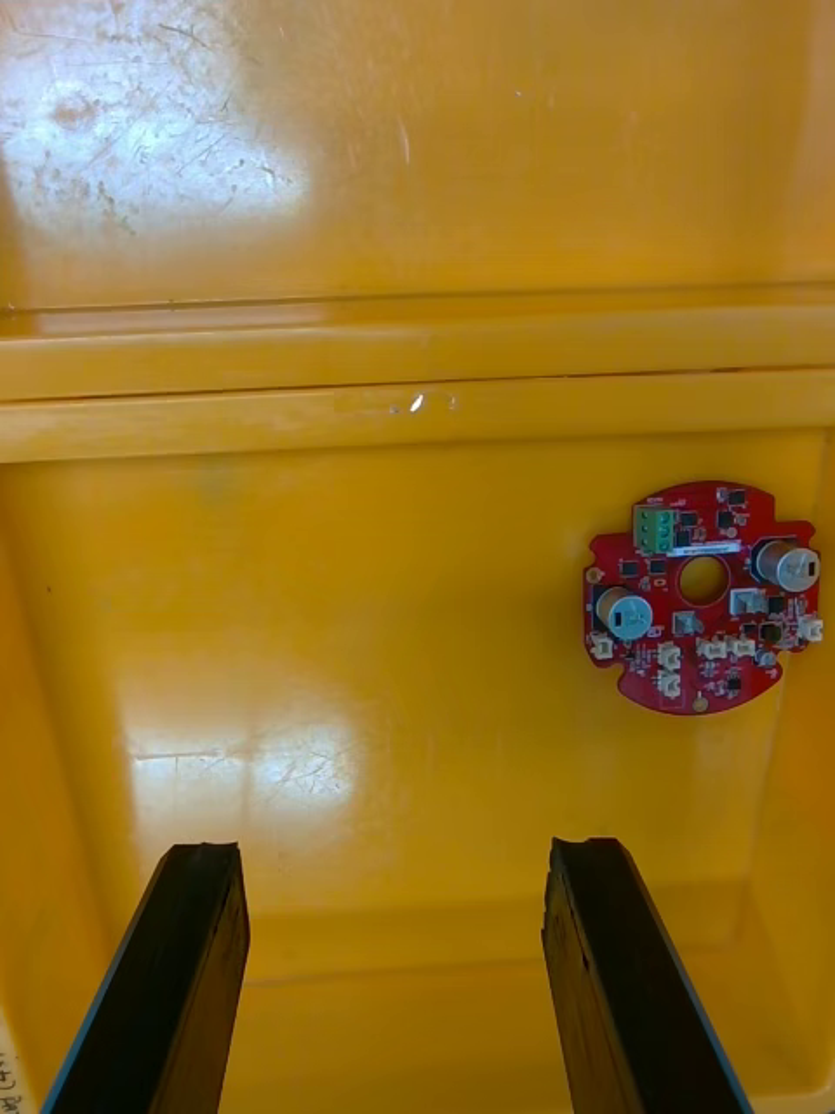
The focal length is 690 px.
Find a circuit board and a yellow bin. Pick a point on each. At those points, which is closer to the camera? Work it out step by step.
Circuit board: at (639, 601), depth ~ 23.9 cm
Yellow bin: at (313, 420), depth ~ 17.4 cm
Depths: 17.4 < 23.9
Closer: yellow bin
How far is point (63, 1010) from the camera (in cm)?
28.1
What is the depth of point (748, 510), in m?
0.25
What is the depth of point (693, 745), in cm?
29.1
